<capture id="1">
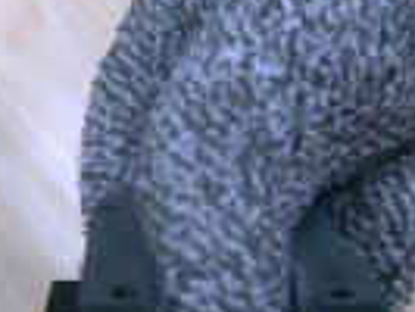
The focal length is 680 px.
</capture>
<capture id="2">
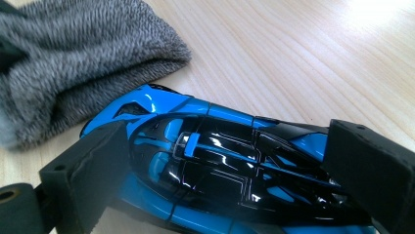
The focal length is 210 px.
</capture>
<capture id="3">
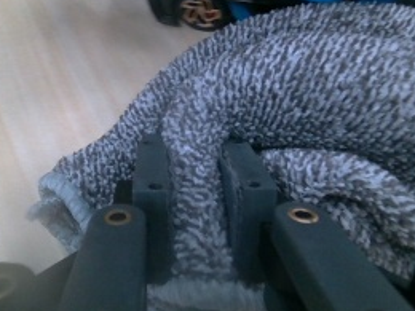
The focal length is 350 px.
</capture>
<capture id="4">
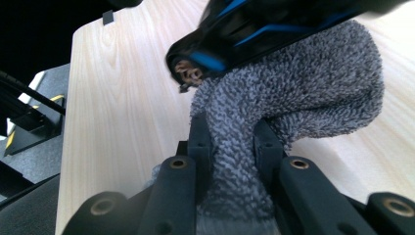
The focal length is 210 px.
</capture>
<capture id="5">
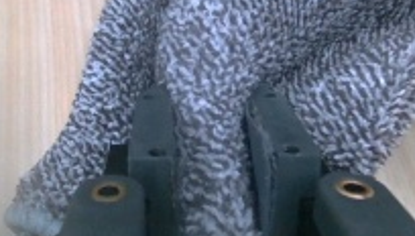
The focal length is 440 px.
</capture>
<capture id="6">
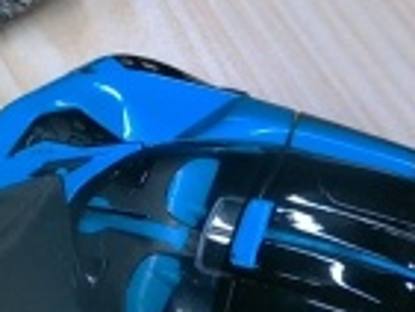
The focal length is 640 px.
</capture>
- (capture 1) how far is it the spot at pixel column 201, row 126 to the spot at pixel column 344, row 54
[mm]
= 20
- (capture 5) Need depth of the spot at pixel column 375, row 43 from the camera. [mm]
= 94
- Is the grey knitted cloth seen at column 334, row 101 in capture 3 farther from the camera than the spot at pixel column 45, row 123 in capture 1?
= Nope.
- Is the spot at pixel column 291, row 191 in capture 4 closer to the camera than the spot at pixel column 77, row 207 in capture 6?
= Yep.
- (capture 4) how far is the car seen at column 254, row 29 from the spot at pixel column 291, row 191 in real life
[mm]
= 60
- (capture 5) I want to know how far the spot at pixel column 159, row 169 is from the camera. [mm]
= 72
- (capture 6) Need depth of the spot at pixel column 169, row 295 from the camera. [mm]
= 100
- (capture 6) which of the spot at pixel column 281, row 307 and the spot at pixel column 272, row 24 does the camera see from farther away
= spot at pixel column 272, row 24
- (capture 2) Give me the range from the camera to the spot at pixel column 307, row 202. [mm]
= 84
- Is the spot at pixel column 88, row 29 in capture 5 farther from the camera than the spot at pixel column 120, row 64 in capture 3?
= Yep.
